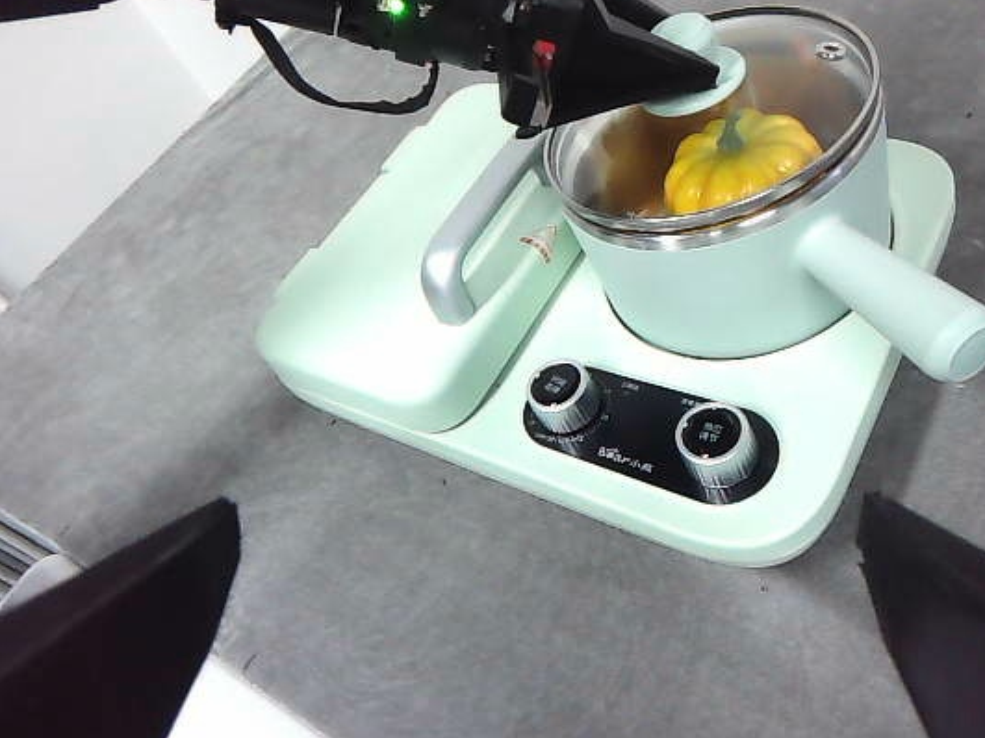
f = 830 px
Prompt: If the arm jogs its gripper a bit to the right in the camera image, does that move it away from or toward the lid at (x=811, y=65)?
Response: toward

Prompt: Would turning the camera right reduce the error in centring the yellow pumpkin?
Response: yes

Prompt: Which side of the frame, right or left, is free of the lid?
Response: left

